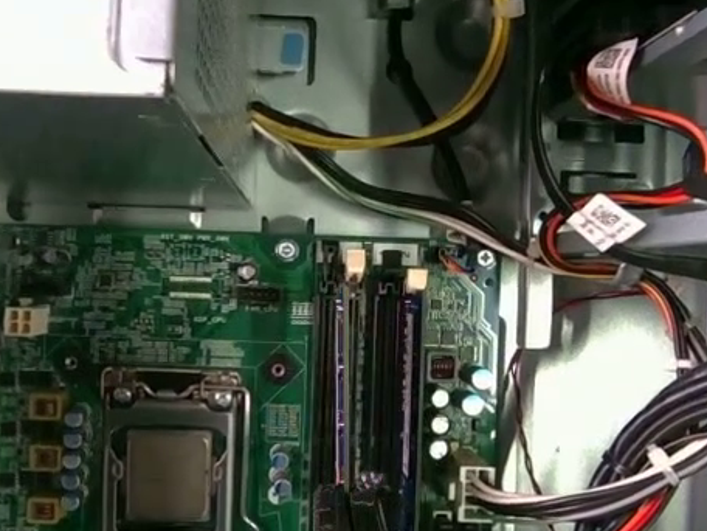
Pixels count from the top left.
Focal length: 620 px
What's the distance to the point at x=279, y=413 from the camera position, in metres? The camera is 0.223 m from the point at x=279, y=413.
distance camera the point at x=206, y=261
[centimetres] The depth is 22.1 cm.
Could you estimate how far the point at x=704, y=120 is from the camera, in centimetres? The point at x=704, y=120 sits about 23.2 cm away.
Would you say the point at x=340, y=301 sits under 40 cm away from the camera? Yes.
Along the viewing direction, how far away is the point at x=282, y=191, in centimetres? 23.4 cm, roughly.
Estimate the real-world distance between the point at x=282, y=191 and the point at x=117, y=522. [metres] Straight line: 0.134 m.
